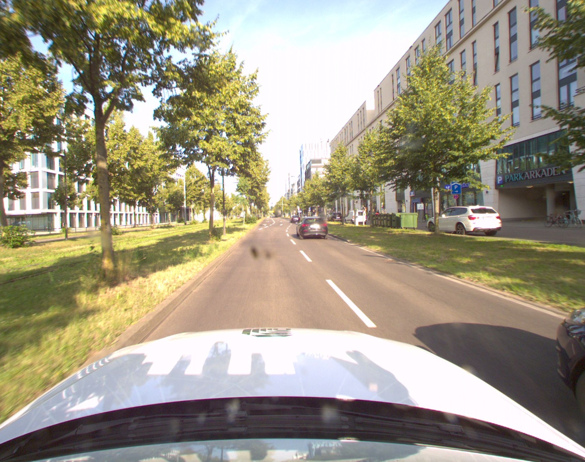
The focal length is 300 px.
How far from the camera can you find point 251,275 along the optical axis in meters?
7.85

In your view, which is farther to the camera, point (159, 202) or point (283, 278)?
point (159, 202)

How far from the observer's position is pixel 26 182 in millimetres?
25370

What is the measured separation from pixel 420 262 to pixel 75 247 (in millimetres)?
16516

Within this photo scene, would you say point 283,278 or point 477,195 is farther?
point 477,195

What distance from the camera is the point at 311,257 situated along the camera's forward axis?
1099 cm

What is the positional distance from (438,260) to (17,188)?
111ft

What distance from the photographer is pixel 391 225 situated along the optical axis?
1037 inches

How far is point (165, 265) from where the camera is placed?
8.08m

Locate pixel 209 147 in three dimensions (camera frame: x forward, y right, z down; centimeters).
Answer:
(1316, -386, -379)

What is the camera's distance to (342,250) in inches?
514

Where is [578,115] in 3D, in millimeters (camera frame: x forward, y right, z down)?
(9422, 8214, -3332)

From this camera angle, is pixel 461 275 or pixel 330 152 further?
pixel 330 152

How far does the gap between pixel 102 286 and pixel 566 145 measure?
1106 cm

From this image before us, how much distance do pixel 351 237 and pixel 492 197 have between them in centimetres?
2111

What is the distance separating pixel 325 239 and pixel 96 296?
15.1 meters

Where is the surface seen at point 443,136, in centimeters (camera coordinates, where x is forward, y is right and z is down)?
(1411, 676, -426)

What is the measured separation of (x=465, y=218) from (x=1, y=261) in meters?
21.3

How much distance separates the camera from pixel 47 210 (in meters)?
46.6

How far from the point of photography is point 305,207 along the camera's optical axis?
76.1 metres

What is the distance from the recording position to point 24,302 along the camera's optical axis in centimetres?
466

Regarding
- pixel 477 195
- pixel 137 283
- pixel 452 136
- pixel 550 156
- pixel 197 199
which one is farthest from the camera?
pixel 197 199

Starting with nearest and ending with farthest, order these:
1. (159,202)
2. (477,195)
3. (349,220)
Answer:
(477,195) < (349,220) < (159,202)
